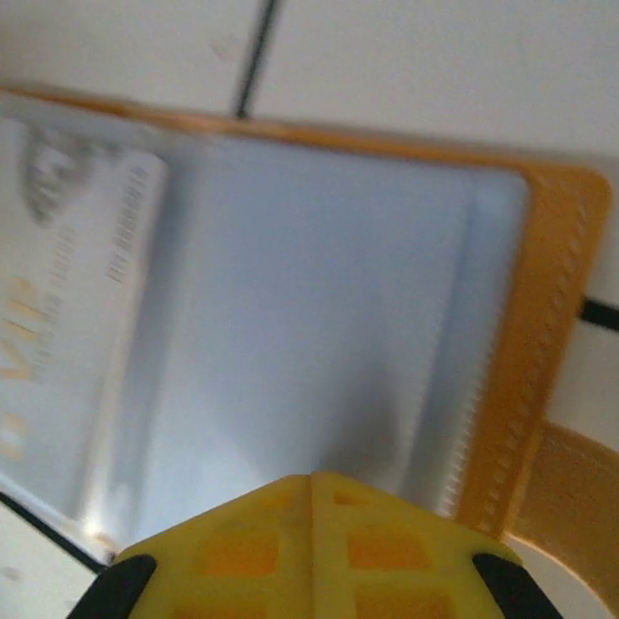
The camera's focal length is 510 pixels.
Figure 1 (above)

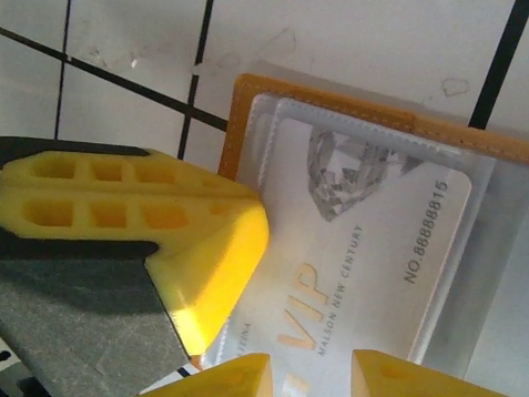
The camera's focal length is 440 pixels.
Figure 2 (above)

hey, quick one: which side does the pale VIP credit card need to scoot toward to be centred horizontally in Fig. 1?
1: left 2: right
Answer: 2
